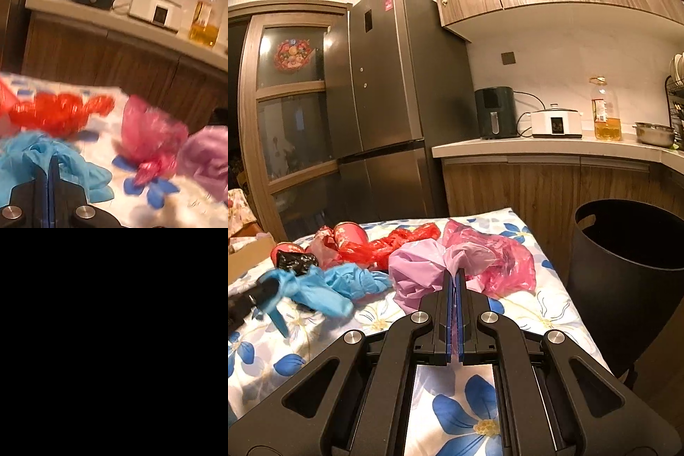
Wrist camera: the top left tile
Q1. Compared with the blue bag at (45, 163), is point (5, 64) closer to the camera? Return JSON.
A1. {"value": false}

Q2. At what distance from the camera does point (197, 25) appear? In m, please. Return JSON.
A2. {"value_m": 1.167}

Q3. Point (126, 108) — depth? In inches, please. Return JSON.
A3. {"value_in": 13.6}

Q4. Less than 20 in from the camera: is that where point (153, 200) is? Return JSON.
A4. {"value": true}

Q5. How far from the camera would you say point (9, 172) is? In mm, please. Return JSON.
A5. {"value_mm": 122}

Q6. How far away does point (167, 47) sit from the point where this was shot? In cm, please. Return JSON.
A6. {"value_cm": 88.2}

